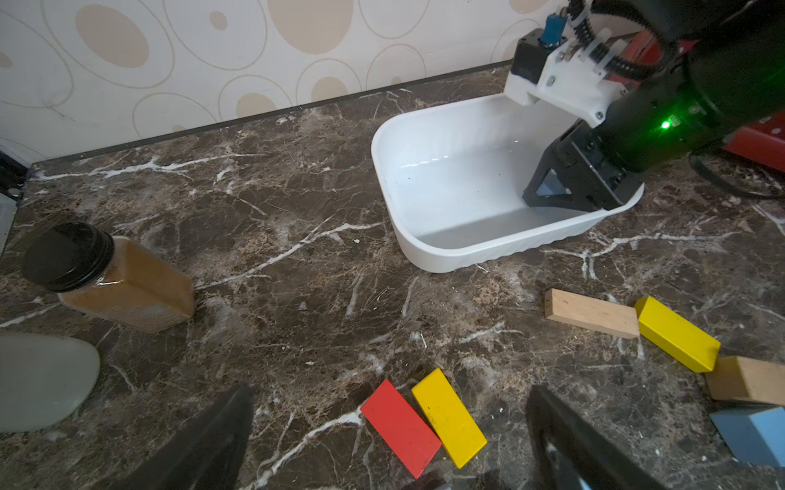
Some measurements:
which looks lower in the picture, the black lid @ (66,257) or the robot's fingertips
the robot's fingertips

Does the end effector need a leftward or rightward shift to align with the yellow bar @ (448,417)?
right

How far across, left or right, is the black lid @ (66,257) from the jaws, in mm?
left: 203

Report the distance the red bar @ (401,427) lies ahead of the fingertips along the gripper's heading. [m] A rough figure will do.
0.06

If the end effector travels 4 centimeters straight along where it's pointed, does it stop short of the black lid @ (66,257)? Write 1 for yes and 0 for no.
1

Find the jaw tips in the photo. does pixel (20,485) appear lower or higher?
lower

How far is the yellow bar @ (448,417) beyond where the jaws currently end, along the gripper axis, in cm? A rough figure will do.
7

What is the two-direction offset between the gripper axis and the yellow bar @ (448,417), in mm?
right: 45, down: 119

